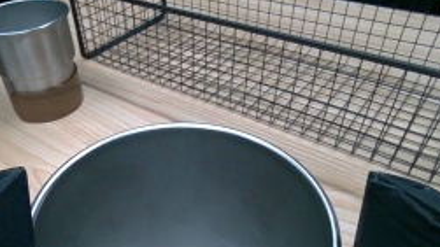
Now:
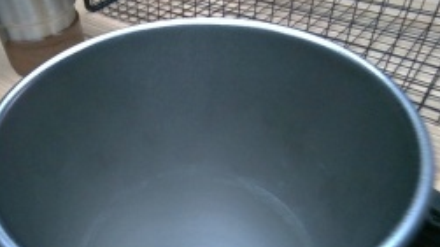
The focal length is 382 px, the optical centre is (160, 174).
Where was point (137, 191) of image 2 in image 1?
[136, 241]
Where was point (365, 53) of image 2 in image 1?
[329, 102]
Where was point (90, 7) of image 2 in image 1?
[85, 55]
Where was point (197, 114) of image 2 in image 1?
[182, 182]
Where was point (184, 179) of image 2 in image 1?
[173, 230]
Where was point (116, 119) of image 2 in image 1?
[120, 188]
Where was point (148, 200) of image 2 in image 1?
out of view
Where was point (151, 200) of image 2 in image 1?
out of view
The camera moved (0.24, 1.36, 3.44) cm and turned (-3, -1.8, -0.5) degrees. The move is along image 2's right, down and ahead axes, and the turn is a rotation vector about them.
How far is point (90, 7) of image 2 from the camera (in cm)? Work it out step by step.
Same point in image 1: (85, 55)
Lens distortion: small
Corrected for the turn = (85, 55) rotated by (3, 1.8, 0.5) degrees = (97, 33)
Shift in y = 33 - 7 = 26 px
Pixels from centre = 33 - 174 = -141 px
Depth = (focal length * move down - pixels from centre * move ahead) / shift = (382 * 1.36 - (-141) * 3.44) / 26 = (519.52 - (-485.04)) / 26 = 1004.56 / 26 = 38.6 cm
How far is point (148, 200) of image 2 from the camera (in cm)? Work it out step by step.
Same point in image 1: out of view, so can't triangulate
Depth ≈ 11.8 cm
